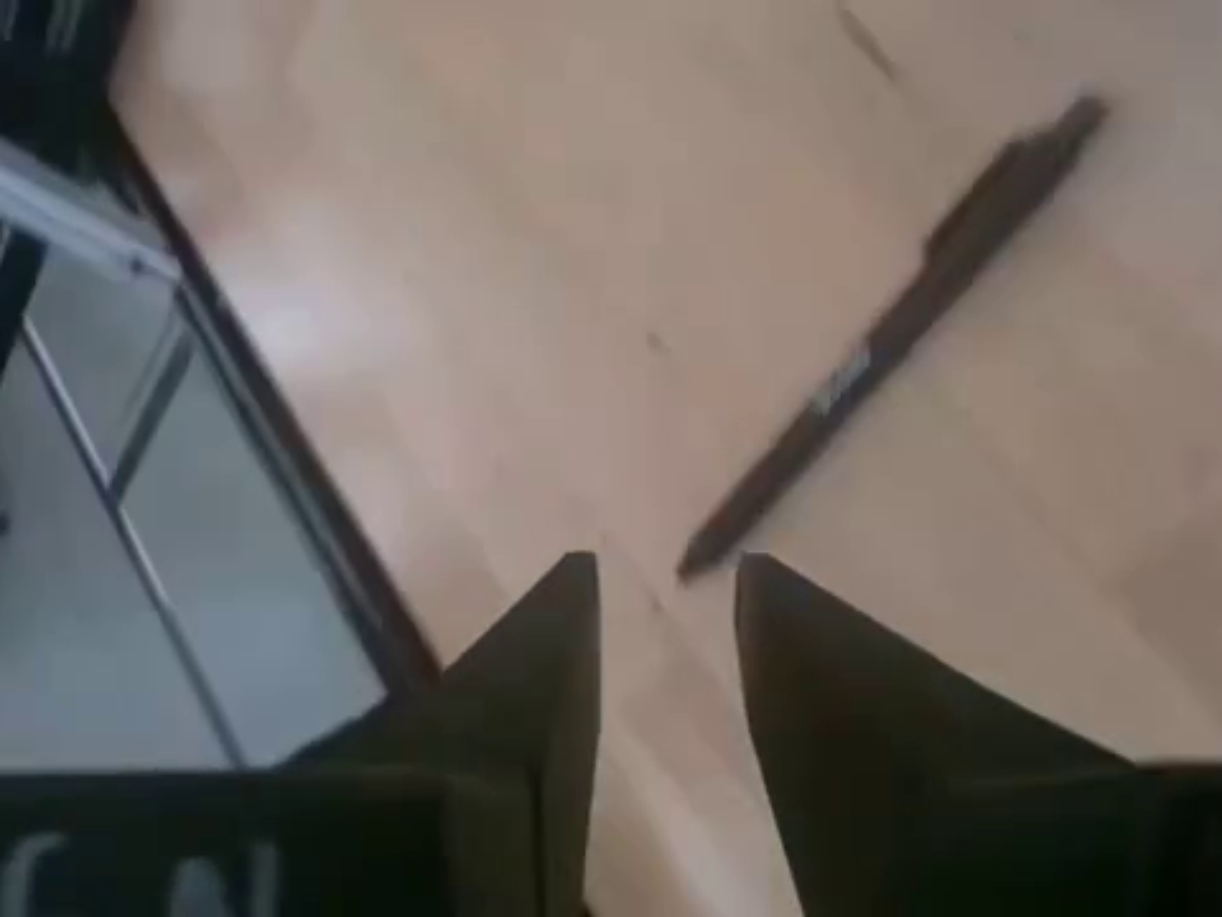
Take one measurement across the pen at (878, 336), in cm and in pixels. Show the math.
Real span ≈ 14.6 cm
Opposite edges: (677, 564), (1093, 96)
Apparent span = √((1093 - 677)² + (564 - 96)²) = 626 px
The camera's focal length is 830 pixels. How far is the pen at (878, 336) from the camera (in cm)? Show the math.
Distance from the camera = focal length · real span / apparent span = 830 · 14.6 / 626 = 19.4 cm
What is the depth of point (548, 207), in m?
0.244
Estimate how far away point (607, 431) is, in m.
0.241
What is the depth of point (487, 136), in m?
0.254
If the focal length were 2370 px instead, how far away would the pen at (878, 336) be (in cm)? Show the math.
Distance from the camera = focal length · real span / apparent span = 2370 · 14.6 / 626 = 55.3 cm
